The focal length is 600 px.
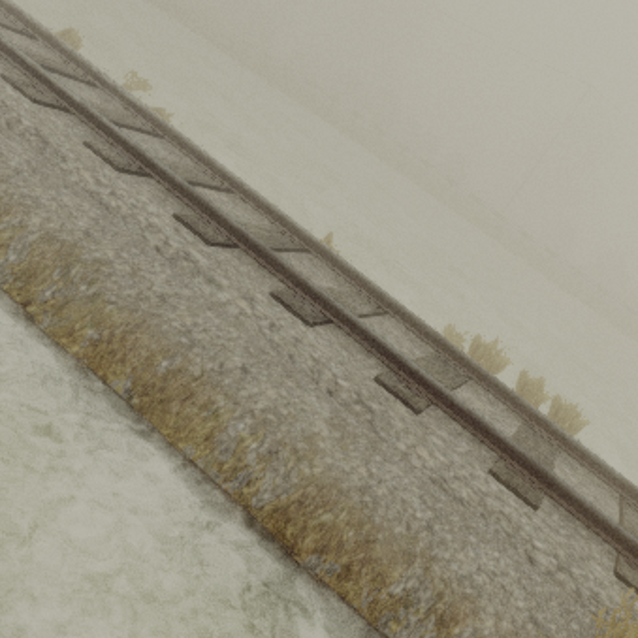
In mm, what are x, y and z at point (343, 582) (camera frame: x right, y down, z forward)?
(192, 1886, 4200)

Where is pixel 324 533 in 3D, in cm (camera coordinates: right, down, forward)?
(6, 158, 435)

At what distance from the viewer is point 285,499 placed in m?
4.47

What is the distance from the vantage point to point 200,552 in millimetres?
4372

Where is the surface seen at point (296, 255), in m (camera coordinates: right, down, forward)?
(-0.23, -0.81, 8.08)

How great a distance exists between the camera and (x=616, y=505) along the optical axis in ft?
20.8

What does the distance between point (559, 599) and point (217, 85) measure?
83.5 feet

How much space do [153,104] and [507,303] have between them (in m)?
12.9

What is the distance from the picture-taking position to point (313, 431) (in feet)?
16.0

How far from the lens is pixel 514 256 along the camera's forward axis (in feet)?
110

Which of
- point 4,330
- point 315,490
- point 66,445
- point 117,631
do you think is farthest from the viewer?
point 4,330

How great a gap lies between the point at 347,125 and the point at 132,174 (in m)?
32.4

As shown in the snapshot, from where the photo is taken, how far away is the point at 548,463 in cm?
619

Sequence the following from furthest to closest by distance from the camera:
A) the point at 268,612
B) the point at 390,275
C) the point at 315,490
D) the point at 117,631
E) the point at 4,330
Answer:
1. the point at 390,275
2. the point at 4,330
3. the point at 315,490
4. the point at 268,612
5. the point at 117,631

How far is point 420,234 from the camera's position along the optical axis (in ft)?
78.2

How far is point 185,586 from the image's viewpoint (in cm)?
424

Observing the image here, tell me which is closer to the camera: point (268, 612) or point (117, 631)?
point (117, 631)

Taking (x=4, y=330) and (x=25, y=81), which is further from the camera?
(x=25, y=81)

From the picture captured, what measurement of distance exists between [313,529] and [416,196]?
30.3 meters

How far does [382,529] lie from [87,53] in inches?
696

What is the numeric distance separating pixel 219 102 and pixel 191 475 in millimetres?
20899

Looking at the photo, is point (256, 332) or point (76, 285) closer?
point (76, 285)
